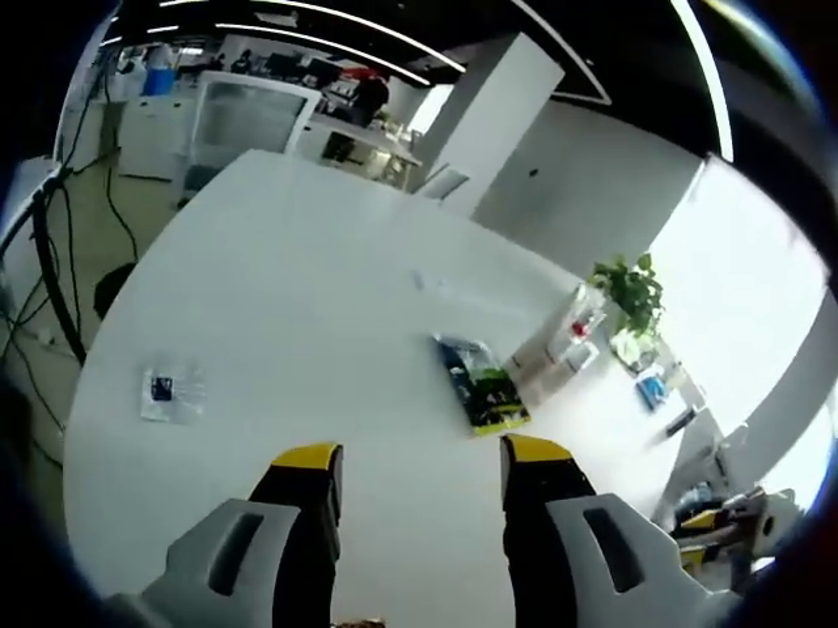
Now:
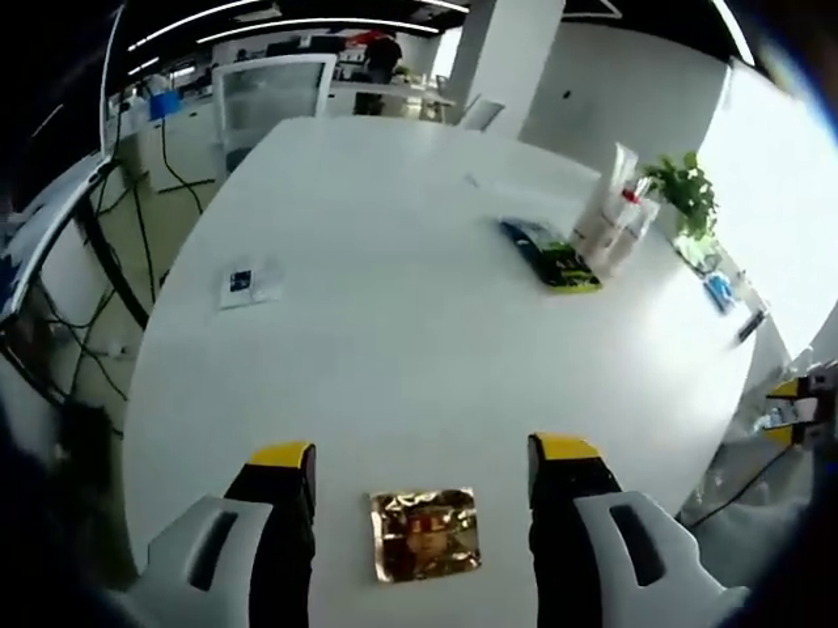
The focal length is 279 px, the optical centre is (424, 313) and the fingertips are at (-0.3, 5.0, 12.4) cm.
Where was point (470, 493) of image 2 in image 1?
[381, 621]
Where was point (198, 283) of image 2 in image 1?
[121, 374]
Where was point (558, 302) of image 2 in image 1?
[480, 443]
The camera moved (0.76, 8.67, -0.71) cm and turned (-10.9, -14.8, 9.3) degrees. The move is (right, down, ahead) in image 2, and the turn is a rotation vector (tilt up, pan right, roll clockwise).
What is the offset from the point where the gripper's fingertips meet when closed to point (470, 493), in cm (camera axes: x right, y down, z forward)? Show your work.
Match in image 1: (381, 621)
Lens distortion: too large to triangulate
Depth ≈ 14.6 cm
Right of the camera ≈ 2.9 cm
Down from the camera ≈ 11.3 cm
Offset = (right, down, depth) - fingertips = (2.9, 11.3, 14.6) - (-0.3, 5.0, 12.4) = (3.2, 6.3, 2.2) cm
Is that point where the fingertips would close? no
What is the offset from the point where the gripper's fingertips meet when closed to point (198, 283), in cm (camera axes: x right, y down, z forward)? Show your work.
Match in image 1: (121, 374)
Lens distortion: too large to triangulate
Depth ≈ 20.5 cm
Right of the camera ≈ -22.1 cm
Down from the camera ≈ -2.9 cm
Offset = (right, down, depth) - fingertips = (-22.1, -2.9, 20.5) - (-0.3, 5.0, 12.4) = (-21.8, -7.9, 8.1) cm
Is that point where the fingertips would close? no
